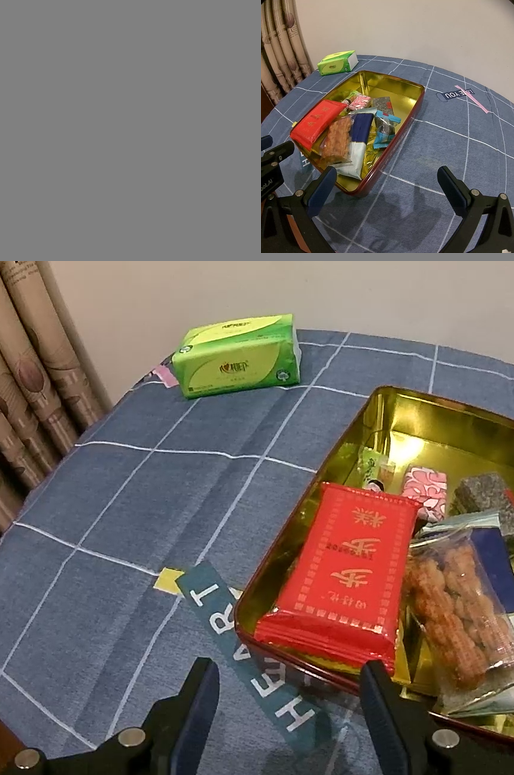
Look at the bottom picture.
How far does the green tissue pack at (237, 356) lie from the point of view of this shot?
I'd say 36.8 cm.
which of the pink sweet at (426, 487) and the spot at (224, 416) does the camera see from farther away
The spot at (224, 416) lies farther out.
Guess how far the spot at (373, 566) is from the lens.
Maybe 16.6 cm.
